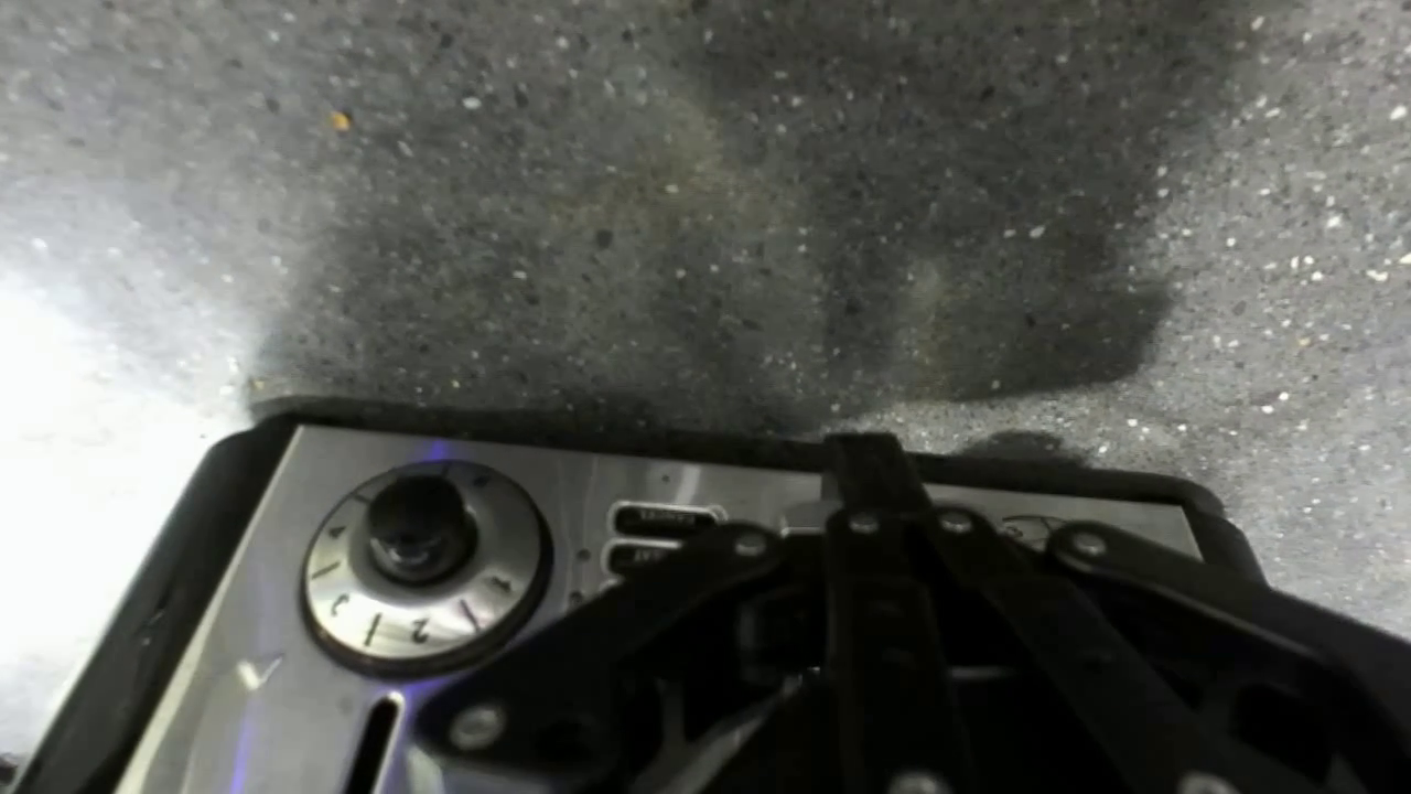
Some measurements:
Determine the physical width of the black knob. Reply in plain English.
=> roughly 2.0 cm
